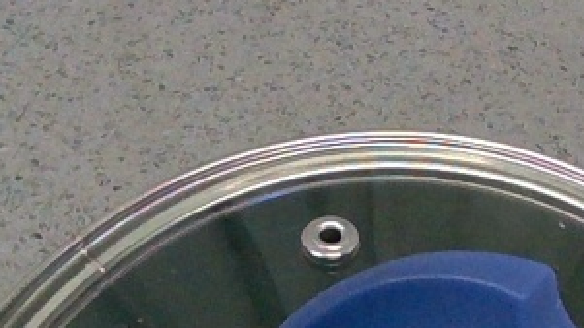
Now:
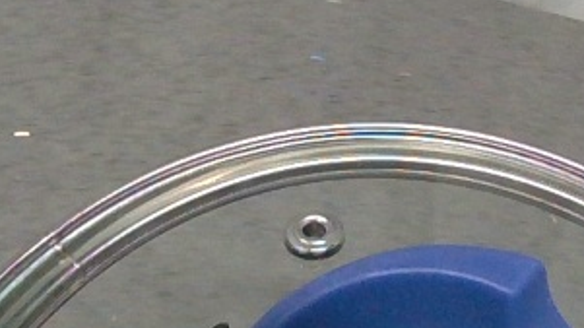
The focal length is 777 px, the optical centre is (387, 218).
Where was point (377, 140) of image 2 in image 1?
moved
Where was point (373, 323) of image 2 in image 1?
moved
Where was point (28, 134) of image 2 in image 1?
out of view
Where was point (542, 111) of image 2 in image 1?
out of view
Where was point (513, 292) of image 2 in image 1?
moved
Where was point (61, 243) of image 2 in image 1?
moved
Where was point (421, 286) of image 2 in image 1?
moved
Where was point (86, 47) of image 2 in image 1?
out of view
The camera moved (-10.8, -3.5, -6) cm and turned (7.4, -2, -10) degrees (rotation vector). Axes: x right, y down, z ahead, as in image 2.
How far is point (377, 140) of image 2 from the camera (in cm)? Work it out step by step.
Match in image 1: it moved, so can't triangulate
Depth ~ 15.7 cm
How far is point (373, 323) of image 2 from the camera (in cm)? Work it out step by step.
Match in image 1: it moved, so can't triangulate
Depth ~ 8.9 cm
